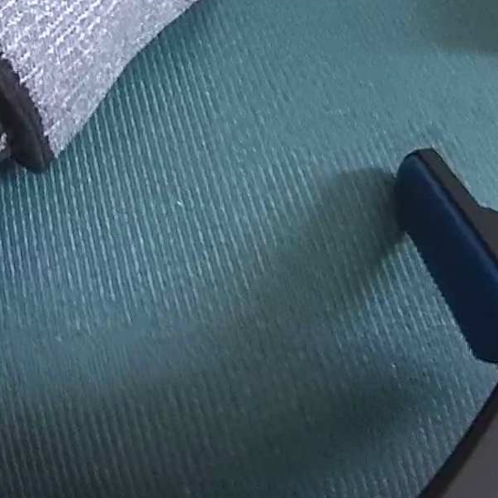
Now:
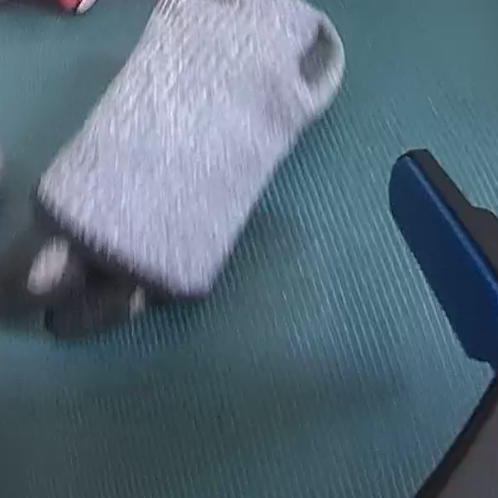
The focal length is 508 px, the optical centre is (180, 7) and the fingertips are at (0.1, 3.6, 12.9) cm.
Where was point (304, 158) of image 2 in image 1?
[173, 37]
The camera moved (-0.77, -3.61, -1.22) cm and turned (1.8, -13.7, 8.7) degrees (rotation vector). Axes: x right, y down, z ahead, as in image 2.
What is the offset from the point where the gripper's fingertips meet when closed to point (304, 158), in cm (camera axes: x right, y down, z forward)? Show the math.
In image 1: (173, 37)
Lens distortion: large, but it mostly cancels out here
With the camera's turn undone = (173, 37) rotated by (-1.8, 13.7, -8.7) degrees = (302, 45)
Parallax in y = 45 - 158 = -113 px
Pixels from centre = 45 - 7 = 38 px
Depth = (focal length * move down - pixels from centre * move ahead) / parallax = (508 * (-3.61) - 38 * (-1.22)) / (-113) = (-1833.88 - (-46.36)) / (-113) = -1787.52 / (-113) = 15.8 cm
Right of the camera ≈ 4.1 cm
Down from the camera ≈ 5.0 cm
From the fingertips = (right, down, depth) - fingertips = (4.1, 5.0, 15.8) - (0.1, 3.6, 12.9) = (4.0, 1.4, 2.9) cm
Between the fingers? no
